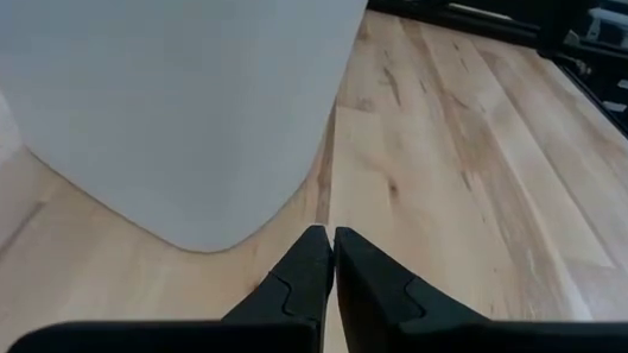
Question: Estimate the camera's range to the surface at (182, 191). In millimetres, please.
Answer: It's roughly 184 mm from the lens.

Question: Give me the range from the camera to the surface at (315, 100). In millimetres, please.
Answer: Approximately 214 mm.

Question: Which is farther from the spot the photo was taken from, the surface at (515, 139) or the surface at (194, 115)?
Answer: The surface at (515, 139) sits farther back.

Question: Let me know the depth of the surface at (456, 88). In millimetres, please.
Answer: Depth: 461 mm.

